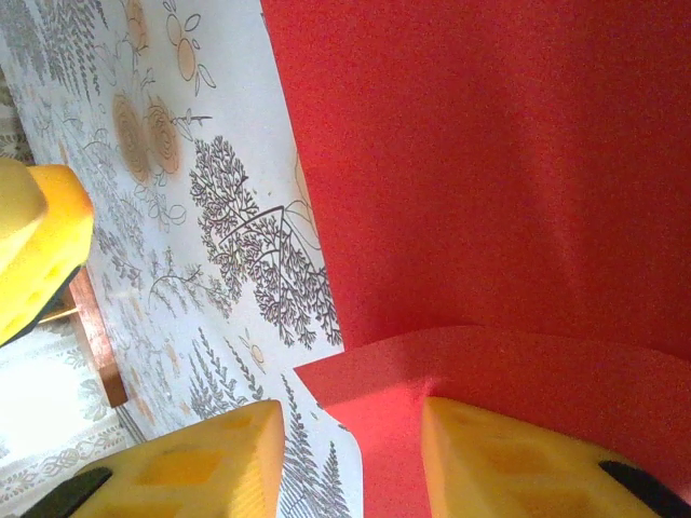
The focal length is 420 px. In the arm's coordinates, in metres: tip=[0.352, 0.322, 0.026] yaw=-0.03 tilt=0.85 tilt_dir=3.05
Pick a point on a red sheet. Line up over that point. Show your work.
Red sheet: pixel (615, 396)
Spot straight below the gripper: (363, 412)
Error right in the image ≈ 0.043 m
Error up in the image ≈ 0.025 m
Image right, in the arm's axes = (cos(yaw), sin(yaw)) = (cos(-0.03), sin(-0.03)) = (1.000, -0.030)
Image up, in the arm's axes = (-sin(yaw), cos(yaw)) = (0.030, 1.000)
Move = error right * image right + error up * image up = 0.043 * (1.000, -0.030) + 0.025 * (0.030, 1.000) = (0.044, 0.024) m
Target = tip + move = (0.352, 0.322) + (0.044, 0.024) = (0.396, 0.346) m
Length of the move = sqrt(0.044^2 + 0.024^2) = 0.050 m
Lined up to begin with (within 0.02 m)? 0.050 >= 0.02, so no
